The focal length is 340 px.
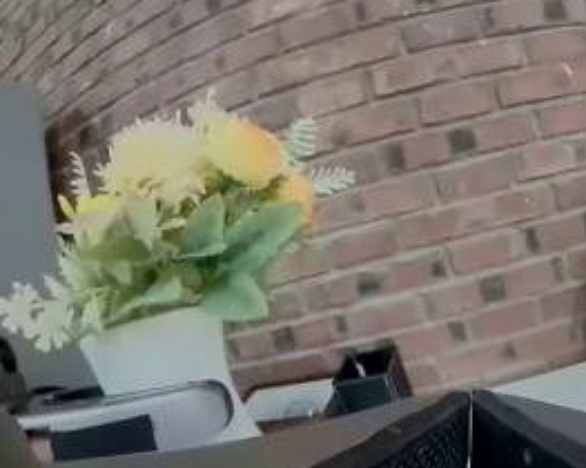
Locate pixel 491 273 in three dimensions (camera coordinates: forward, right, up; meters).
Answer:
(0.447, 0.291, -0.062)

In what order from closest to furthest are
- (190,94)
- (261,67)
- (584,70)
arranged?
(584,70), (261,67), (190,94)

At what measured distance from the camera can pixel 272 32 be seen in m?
0.542

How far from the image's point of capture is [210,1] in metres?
0.586

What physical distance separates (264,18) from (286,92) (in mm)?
139

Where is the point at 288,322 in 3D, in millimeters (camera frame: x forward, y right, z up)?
(597, -12, -148)

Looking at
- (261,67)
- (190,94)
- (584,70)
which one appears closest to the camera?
(584,70)

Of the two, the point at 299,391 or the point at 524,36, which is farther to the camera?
the point at 299,391

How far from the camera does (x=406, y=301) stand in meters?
0.509

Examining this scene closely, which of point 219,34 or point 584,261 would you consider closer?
point 584,261

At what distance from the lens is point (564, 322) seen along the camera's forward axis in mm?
404

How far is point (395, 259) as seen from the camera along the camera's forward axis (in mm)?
507

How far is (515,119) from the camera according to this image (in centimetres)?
40.1

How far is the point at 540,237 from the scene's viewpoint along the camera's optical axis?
0.407 m

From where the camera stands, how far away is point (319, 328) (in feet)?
1.891

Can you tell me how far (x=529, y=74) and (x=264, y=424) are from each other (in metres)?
0.655

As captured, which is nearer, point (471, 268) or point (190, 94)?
point (471, 268)

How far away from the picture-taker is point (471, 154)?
1.438 feet

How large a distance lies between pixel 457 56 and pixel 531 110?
0.461 ft

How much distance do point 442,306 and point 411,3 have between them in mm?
485

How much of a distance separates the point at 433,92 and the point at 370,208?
200 mm

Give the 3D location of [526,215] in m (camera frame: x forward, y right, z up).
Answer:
(0.412, 0.335, 0.029)

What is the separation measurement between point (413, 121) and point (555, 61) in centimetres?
24.6
